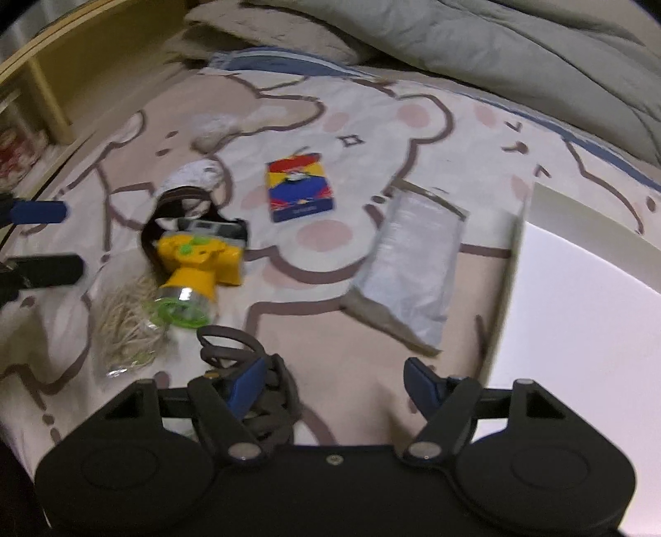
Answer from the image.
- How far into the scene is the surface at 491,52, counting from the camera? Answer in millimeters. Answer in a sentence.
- The surface at 491,52 has a depth from the camera of 400 mm.
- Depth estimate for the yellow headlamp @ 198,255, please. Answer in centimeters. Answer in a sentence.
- From the lens, the yellow headlamp @ 198,255 is about 21.7 cm away.
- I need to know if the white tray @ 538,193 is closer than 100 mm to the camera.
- no
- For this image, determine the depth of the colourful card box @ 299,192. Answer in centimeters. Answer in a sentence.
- From where the picture was taken, the colourful card box @ 299,192 is about 28.8 cm away.
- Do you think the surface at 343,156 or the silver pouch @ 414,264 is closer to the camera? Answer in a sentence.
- In the comparison between the surface at 343,156 and the silver pouch @ 414,264, the closer to the camera is the silver pouch @ 414,264.
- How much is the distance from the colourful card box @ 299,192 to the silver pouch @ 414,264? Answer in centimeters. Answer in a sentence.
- Measured point to point, the colourful card box @ 299,192 and the silver pouch @ 414,264 are 13.5 cm apart.
